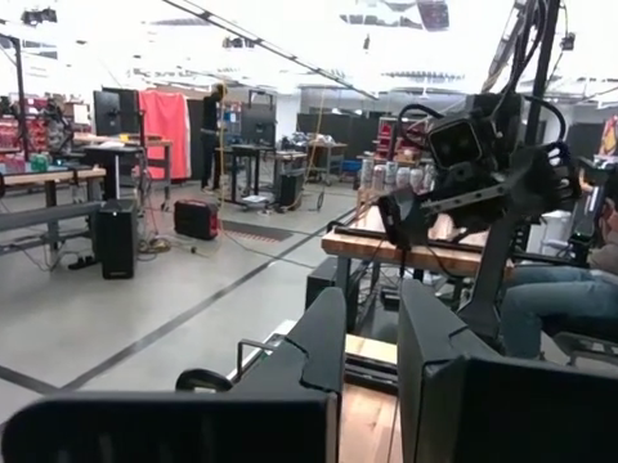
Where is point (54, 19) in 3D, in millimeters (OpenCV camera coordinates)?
(-3094, -2575, 5017)

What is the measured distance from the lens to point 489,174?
1.373 feet

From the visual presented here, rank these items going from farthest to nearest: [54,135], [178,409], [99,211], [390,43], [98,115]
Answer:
[390,43] > [98,115] > [54,135] > [99,211] > [178,409]

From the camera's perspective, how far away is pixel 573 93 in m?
5.154

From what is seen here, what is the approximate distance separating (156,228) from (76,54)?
2.519 m

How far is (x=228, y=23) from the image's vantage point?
521.3 centimetres

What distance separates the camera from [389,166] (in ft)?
7.214

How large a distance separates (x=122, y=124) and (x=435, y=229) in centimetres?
393.0

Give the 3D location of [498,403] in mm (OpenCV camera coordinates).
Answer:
(19, 17, 42)

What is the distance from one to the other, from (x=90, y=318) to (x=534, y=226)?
9.546 feet

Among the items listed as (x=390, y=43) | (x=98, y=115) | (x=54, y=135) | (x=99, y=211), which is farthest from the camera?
(x=390, y=43)

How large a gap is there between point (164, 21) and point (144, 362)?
4.745m

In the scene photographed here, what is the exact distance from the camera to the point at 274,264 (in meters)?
4.063

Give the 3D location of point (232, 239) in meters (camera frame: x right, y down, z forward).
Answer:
(-0.872, 0.097, 4.742)

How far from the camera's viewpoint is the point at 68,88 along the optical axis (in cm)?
521.1

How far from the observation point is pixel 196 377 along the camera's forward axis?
685mm

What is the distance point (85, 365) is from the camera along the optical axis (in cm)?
223.0

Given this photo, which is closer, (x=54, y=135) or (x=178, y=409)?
(x=178, y=409)

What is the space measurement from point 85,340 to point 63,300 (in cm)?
68.8

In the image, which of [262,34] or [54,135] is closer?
[54,135]

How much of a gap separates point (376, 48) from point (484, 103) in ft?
18.050

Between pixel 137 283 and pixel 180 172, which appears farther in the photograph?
pixel 180 172

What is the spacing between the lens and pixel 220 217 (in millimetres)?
5618
